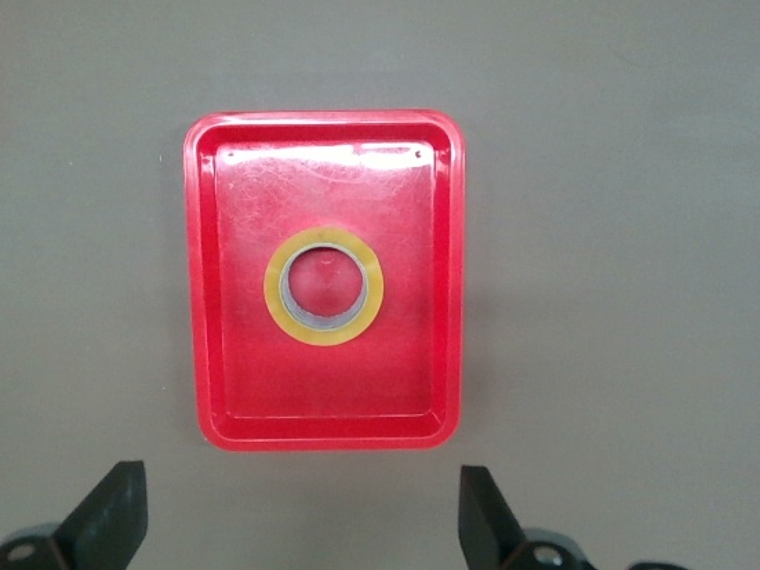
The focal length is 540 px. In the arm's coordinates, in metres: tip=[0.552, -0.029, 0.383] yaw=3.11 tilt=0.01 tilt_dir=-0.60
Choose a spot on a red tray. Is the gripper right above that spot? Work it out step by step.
Red tray: at (326, 215)
Spot straight below the gripper: (331, 299)
Gap right in the picture ≈ -0.005 m
Gap up in the picture ≈ 0.085 m
Picture right, in the arm's axes = (cos(yaw), sin(yaw)) = (cos(3.11), sin(3.11)) = (-1.000, 0.032)
Picture up, in the arm's axes = (-sin(yaw), cos(yaw)) = (-0.032, -1.000)
Move = gap right · picture right + gap up · picture up = -0.005 · (-1.000, 0.032) + 0.085 · (-0.032, -1.000) = (0.002, -0.085) m
Goal = tip + move = (0.552, -0.029) + (0.002, -0.085) = (0.554, -0.114) m
Length of the move = √(0.002² + (-0.085)²) = 0.085 m
Lined up (within 0.02 m)? 0.085 ≥ 0.02, so no
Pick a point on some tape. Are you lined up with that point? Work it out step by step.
Tape: at (309, 329)
Spot straight below the gripper: (331, 299)
Gap right in the picture ≈ -0.020 m
Gap up in the picture ≈ -0.021 m
Picture right, in the arm's axes = (cos(yaw), sin(yaw)) = (cos(3.11), sin(3.11)) = (-1.000, 0.032)
Picture up, in the arm's axes = (-sin(yaw), cos(yaw)) = (-0.032, -1.000)
Move = gap right · picture right + gap up · picture up = -0.020 · (-1.000, 0.032) + (-0.021) · (-0.032, -1.000) = (0.021, 0.020) m
Goal = tip + move = (0.552, -0.029) + (0.021, 0.020) = (0.573, -0.009) m
Length of the move = √(0.021² + 0.020²) = 0.029 m
Lined up (within 0.02 m)? 0.029 ≥ 0.02, so no
